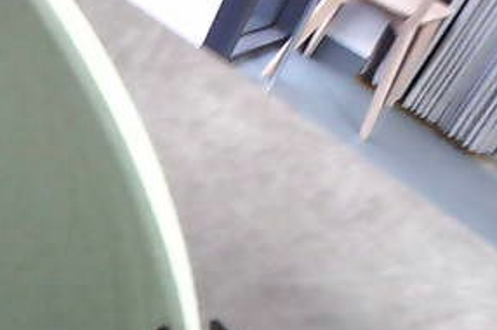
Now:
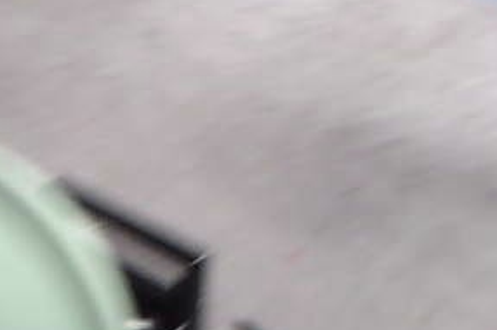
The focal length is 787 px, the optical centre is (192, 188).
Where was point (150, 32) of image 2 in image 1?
hidden
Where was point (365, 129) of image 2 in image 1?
[291, 295]
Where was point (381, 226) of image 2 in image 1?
out of view
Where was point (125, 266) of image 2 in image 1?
out of view
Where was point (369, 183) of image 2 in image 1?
out of view
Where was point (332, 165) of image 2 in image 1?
out of view
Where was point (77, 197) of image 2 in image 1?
out of view
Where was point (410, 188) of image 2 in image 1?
out of view
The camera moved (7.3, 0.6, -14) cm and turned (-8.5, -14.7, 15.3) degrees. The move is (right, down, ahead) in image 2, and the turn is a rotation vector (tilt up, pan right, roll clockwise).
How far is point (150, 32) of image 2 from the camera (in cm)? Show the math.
In image 1: hidden, so can't triangulate
Depth ≈ 77.2 cm
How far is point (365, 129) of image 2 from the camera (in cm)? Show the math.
In image 1: (291, 295)
Lens distortion: small
Without the rotation = (291, 295) rotated by (8.5, 14.7, -15.3) degrees = (515, 122)
Disparity in x = 515 - 365 = 150 px
Pixels from centre = 515 - 192 = 323 px
Depth = (focal length · move right - pixels from centre · move ahead) / disparity = (787 · 7.3 - 323 · (-14)) / 150 = (5745.1 - (-4522)) / 150 = 10267.1 / 150 = 68.4 cm
